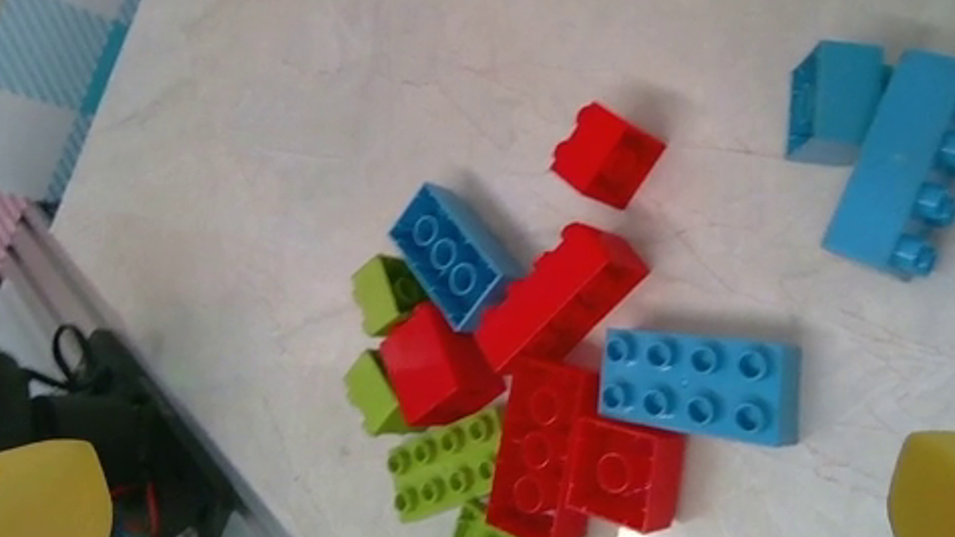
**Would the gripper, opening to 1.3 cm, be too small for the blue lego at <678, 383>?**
Yes.

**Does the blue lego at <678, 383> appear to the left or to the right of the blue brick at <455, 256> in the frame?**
Right.

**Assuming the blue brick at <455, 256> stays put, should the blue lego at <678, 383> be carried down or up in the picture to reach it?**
Up.

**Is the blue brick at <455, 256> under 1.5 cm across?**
No.

